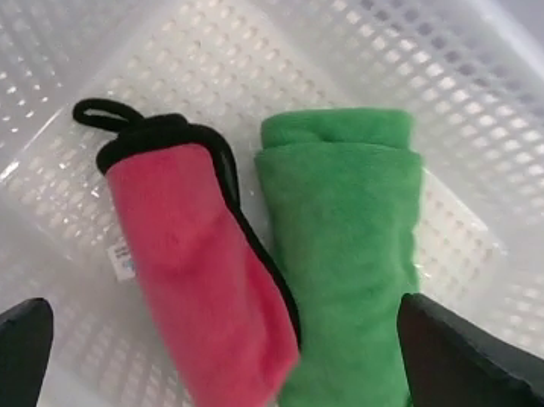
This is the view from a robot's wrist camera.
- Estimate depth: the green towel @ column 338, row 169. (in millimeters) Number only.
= 272
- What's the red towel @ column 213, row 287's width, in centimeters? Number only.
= 5.7
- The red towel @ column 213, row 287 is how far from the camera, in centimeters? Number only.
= 26.4
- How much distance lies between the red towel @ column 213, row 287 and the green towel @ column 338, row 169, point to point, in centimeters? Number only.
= 7.8
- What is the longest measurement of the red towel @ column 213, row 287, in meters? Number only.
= 0.145
